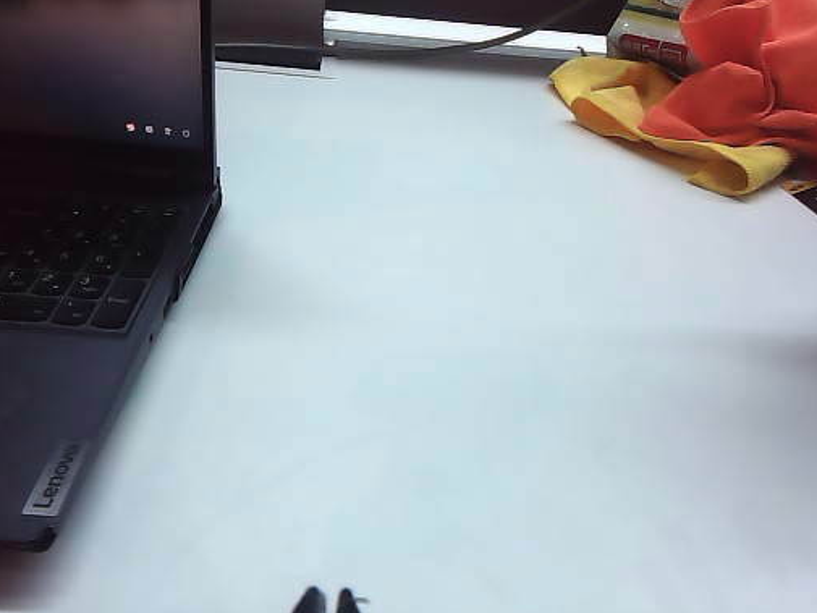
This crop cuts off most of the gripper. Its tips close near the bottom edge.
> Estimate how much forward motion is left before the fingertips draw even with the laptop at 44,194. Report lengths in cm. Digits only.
29.5
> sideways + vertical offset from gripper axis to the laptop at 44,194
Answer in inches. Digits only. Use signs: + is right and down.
[-7.1, 2.8]
